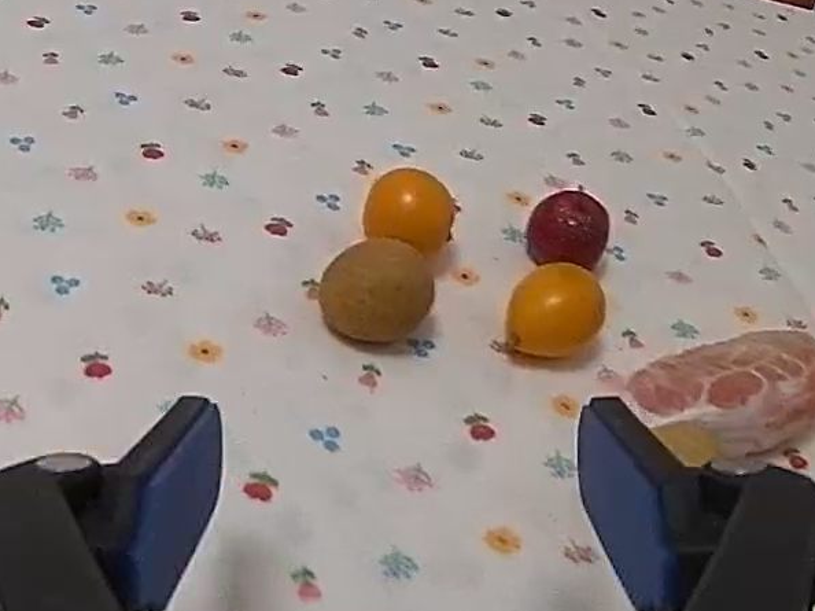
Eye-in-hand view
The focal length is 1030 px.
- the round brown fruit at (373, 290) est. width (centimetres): 2.8
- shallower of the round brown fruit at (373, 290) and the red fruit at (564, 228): round brown fruit
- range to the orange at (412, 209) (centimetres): 26.8
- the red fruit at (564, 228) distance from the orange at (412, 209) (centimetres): 4.7
